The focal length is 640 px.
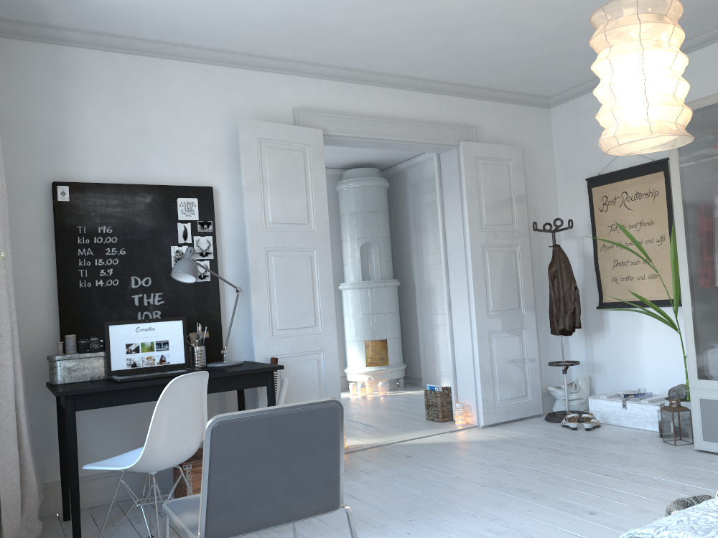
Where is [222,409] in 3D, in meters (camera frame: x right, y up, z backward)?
(-0.89, -0.92, -4.15)

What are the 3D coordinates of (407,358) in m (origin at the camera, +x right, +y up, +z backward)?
(0.63, -1.16, -8.24)

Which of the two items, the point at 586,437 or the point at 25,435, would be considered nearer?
the point at 25,435

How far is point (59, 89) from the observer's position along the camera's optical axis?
12.6 ft

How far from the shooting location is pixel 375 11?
12.7 feet

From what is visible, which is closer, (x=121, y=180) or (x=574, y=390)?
(x=121, y=180)

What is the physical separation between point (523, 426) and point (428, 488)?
175cm

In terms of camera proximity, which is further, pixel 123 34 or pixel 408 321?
pixel 408 321

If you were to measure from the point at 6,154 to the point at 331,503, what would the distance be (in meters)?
2.93

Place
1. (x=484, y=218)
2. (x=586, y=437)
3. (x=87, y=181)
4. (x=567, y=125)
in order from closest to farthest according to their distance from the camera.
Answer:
(x=87, y=181)
(x=586, y=437)
(x=484, y=218)
(x=567, y=125)

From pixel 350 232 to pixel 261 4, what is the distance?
4.28m

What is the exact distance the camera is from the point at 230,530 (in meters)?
1.79

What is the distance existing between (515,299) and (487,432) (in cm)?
115

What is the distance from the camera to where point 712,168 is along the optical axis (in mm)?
6787

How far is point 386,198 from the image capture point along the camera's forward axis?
7.96 m

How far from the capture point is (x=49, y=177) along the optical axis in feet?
12.3

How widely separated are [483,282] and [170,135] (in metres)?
2.68

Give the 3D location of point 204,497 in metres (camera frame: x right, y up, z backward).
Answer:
(-0.42, -0.63, -1.73)

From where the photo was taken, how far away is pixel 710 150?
6.67 meters

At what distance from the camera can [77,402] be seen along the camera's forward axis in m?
3.08

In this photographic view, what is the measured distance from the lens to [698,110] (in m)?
7.32

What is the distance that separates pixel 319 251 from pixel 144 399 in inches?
67.2

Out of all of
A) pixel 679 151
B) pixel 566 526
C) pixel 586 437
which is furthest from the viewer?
pixel 679 151
